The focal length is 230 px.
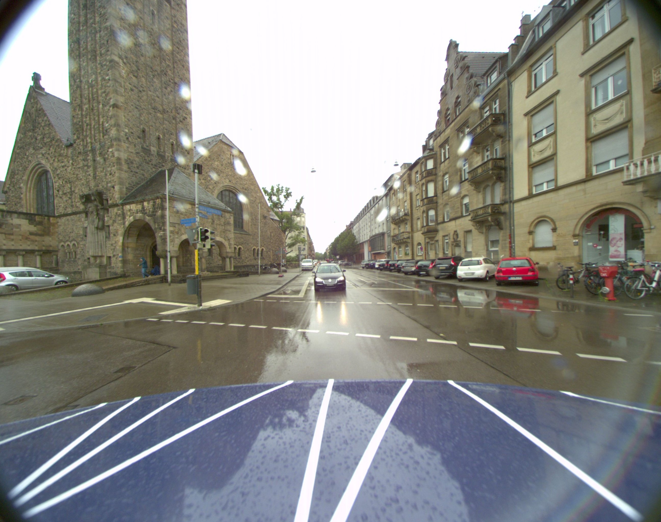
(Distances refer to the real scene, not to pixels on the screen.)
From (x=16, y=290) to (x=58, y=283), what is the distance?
77.8 inches

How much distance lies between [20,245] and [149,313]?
24.7m

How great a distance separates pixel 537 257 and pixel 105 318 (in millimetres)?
23588

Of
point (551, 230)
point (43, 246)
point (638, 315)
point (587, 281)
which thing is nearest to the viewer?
point (638, 315)

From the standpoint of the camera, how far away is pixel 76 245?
22508 mm

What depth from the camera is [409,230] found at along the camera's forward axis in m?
37.6

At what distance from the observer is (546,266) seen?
1543cm

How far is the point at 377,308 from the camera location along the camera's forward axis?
321 inches

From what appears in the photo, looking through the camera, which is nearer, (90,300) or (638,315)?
(638,315)

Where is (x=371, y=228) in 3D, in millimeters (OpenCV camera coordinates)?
(11320, -9951, 66248)

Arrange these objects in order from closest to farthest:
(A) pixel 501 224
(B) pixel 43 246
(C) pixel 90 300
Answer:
(C) pixel 90 300 → (A) pixel 501 224 → (B) pixel 43 246

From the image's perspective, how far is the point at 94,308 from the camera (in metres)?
9.75

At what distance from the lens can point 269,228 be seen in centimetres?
4109

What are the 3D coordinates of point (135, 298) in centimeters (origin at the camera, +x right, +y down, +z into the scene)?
(-1013, 179, 1194)

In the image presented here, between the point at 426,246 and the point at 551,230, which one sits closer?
the point at 551,230

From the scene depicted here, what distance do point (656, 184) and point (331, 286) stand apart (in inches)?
596

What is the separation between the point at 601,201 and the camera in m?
12.3

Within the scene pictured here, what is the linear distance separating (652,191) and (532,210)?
613 cm

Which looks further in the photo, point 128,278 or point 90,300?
point 128,278

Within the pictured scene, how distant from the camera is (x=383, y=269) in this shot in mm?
33336

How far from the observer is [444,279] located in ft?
57.0

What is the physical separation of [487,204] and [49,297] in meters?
32.2

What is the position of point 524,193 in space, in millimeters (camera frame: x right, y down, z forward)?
(14083, -5111, 16937)
